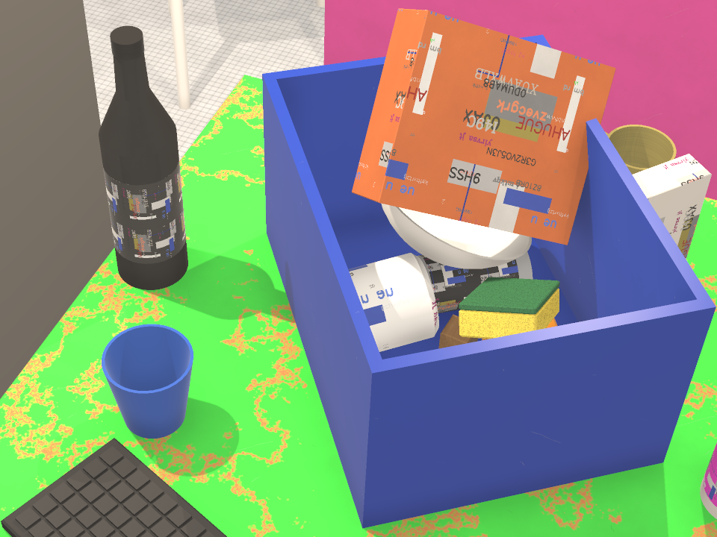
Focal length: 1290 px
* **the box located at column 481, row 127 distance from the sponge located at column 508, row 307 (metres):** 0.2
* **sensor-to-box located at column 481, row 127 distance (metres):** 1.2
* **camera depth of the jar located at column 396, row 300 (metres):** 1.2
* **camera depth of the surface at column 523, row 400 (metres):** 1.1
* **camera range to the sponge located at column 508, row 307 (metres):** 1.1
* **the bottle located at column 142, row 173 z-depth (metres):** 1.3
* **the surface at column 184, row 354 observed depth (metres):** 1.2
